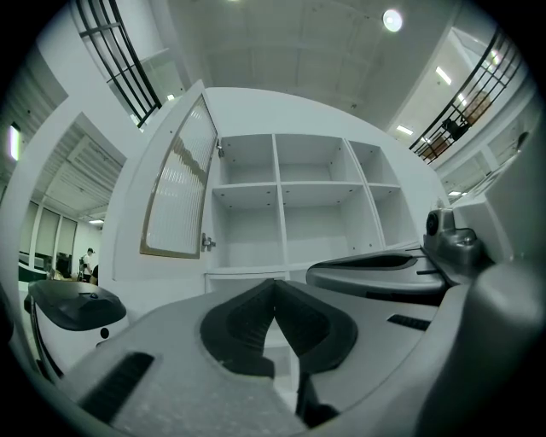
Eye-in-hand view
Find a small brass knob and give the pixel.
The camera can't see the small brass knob from here.
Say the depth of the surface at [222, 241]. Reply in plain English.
Looking through the camera, the surface at [222, 241] is about 57.2 centimeters away.
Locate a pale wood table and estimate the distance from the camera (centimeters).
I don't see the pale wood table anywhere in the frame.
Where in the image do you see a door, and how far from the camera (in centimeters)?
[179, 192], 28.8 centimeters
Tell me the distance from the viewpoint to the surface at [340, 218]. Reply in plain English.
As far as I can tell, the surface at [340, 218] is 71.8 centimeters from the camera.
